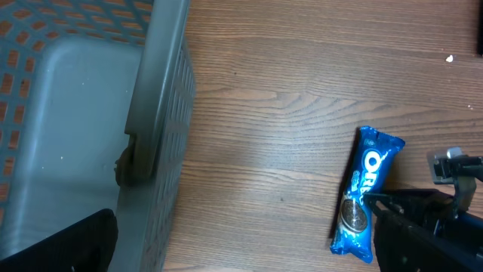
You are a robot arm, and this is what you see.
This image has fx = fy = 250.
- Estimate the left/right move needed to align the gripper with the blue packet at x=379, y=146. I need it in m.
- 0.204m right, approximately.
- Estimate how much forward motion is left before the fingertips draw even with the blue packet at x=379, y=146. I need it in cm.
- That'd be 24.9cm.
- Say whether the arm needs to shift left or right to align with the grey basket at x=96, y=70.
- left
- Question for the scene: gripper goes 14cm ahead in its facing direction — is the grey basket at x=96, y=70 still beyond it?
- Yes.
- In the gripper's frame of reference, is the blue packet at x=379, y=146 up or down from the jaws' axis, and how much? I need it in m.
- Go 0.100m down.
